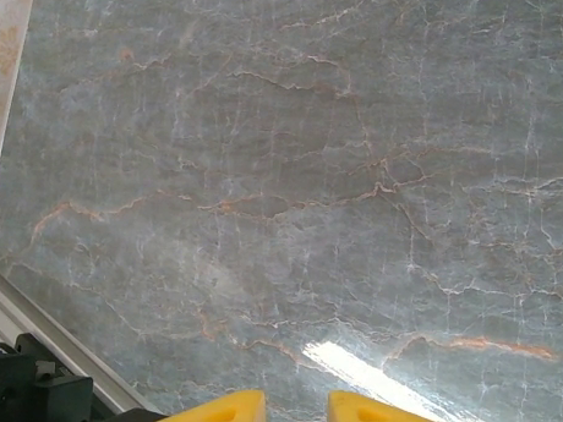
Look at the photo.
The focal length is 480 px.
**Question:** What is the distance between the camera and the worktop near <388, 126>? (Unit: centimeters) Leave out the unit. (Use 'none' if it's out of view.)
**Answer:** 29.8

